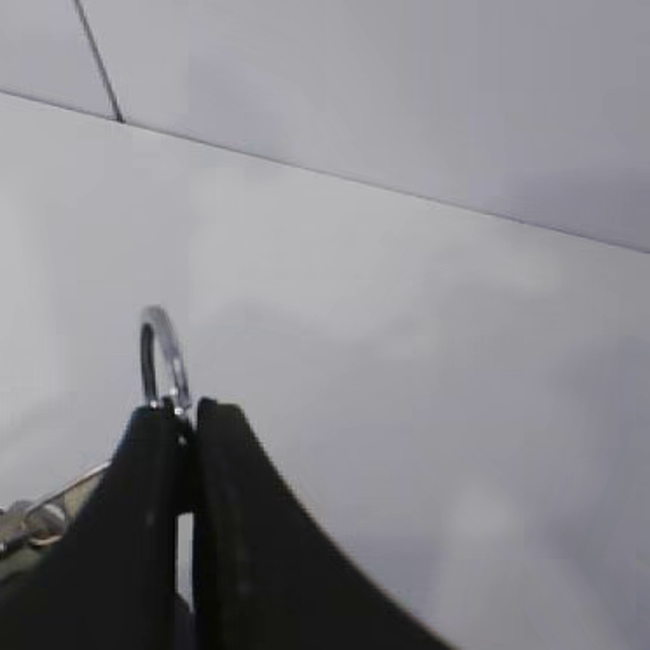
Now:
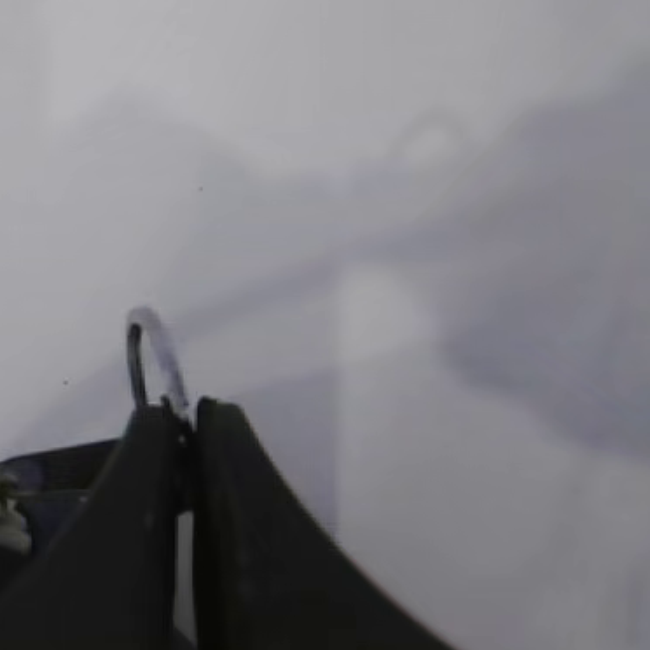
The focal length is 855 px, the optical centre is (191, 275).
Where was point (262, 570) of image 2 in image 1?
on the gripper
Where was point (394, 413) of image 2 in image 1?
out of view
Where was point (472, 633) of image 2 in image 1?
out of view
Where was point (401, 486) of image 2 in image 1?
out of view
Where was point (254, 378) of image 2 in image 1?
hidden
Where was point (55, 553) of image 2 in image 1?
on the gripper
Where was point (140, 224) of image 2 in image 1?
hidden
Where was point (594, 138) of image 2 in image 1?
[620, 520]
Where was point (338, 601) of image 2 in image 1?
on the gripper
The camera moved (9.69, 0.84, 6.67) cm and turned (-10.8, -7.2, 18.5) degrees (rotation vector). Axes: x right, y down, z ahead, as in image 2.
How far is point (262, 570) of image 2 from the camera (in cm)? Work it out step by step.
Same point in image 1: it moves with the camera, so can't triangulate
Estimated depth: about 7.7 cm
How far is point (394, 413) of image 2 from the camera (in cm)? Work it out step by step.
Same point in image 1: out of view, so can't triangulate
Estimated depth: about 22.7 cm
